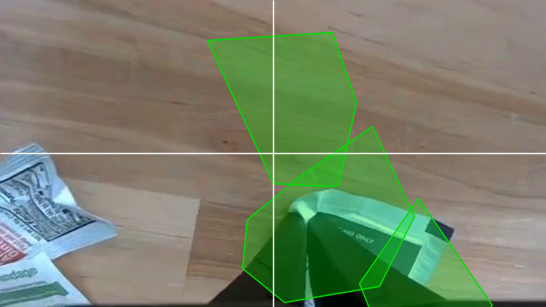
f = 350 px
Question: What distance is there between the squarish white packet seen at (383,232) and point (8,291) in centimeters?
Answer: That's roughly 11.0 centimeters.

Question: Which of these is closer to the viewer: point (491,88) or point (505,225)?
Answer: Closer: point (491,88)

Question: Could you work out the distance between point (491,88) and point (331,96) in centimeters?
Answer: Looks like 4.2 centimeters.

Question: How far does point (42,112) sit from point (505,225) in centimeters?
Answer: Around 13.6 centimeters, point to point.

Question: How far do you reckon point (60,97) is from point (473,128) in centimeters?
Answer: I get 10.3 centimeters.

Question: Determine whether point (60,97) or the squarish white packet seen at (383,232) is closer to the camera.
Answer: Point (60,97).

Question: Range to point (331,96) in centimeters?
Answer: I'd estimate 8.7 centimeters.

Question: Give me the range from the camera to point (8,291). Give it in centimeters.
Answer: Depth: 9.7 centimeters.

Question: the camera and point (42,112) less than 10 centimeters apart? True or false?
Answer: true

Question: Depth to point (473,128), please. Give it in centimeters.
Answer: About 9.5 centimeters.

